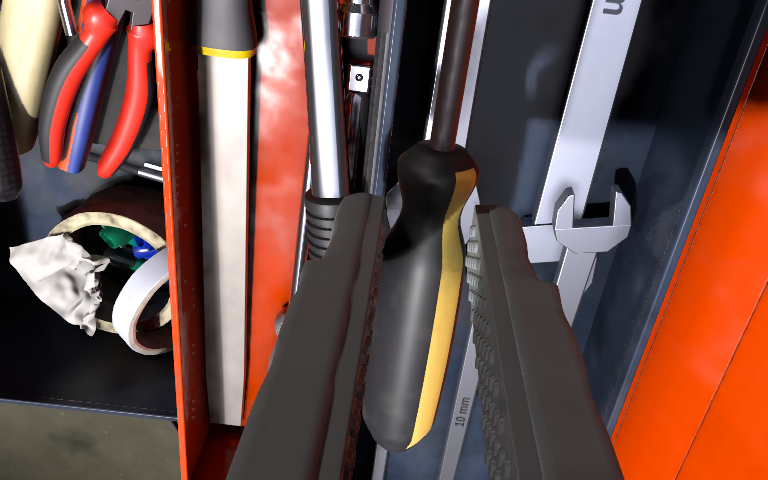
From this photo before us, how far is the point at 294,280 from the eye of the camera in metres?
0.30

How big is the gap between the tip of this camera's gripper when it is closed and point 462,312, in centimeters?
10.6

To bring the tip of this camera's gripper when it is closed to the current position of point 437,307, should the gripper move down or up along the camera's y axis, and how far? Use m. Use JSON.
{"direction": "down", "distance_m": 0.020}

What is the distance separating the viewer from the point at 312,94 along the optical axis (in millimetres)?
244

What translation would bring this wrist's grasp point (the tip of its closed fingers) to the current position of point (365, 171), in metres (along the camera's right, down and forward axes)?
(-0.019, -0.026, 0.107)

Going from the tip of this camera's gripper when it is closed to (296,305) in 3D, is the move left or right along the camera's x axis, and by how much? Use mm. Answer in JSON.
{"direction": "left", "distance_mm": 26}

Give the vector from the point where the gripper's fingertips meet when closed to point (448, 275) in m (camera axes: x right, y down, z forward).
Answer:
(0.005, 0.012, -0.005)

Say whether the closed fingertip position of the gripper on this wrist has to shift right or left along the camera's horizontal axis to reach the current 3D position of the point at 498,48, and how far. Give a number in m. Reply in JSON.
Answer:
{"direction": "right", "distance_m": 0.027}

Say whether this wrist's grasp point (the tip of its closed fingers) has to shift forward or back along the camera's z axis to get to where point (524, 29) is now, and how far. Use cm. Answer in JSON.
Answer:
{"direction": "forward", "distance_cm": 4.4}

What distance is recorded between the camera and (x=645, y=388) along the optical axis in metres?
0.25

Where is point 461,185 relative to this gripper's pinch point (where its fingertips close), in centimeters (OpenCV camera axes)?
(0.7, -1.0, -1.6)

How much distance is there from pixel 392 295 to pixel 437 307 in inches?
0.46

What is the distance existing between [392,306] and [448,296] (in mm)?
15

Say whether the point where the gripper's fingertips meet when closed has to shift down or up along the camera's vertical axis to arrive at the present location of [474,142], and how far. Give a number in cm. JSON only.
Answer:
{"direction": "up", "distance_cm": 3.2}

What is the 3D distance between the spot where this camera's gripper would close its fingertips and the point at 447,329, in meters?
0.03

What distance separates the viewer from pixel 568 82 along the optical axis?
0.704 ft

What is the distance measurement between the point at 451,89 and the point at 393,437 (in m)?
0.10

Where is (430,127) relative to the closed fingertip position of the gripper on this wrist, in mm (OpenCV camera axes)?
(5, -35, 55)

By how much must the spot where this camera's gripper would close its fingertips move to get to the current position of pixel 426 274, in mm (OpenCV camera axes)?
(-1, 11, -8)

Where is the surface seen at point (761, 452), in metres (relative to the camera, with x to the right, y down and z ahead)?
(0.129, 0.073, 0.223)
